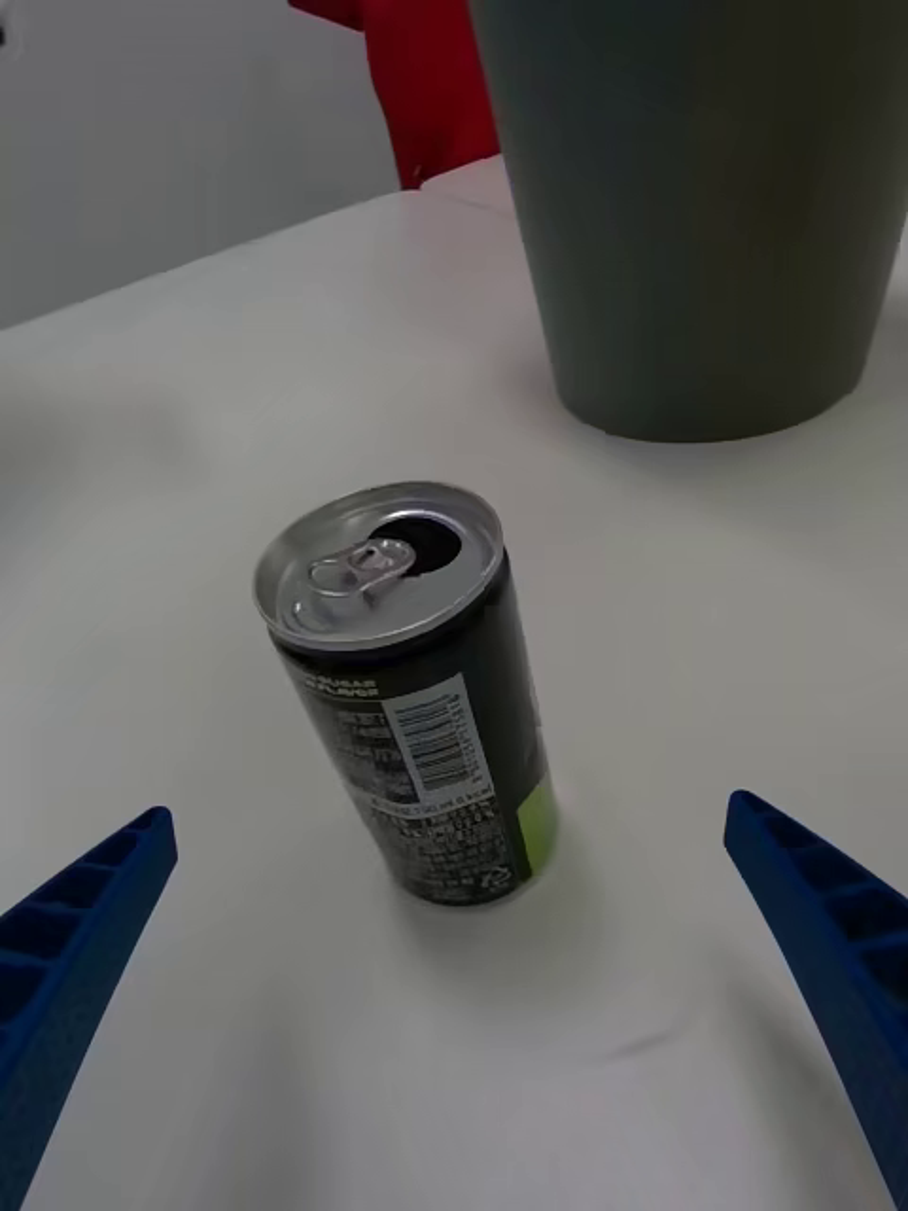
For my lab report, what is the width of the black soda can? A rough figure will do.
47 mm

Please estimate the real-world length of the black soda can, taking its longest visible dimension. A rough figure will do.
110 mm

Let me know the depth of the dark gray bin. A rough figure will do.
268 mm

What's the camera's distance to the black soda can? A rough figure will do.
139 mm

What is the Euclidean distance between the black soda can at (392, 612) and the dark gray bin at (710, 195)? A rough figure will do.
226 mm

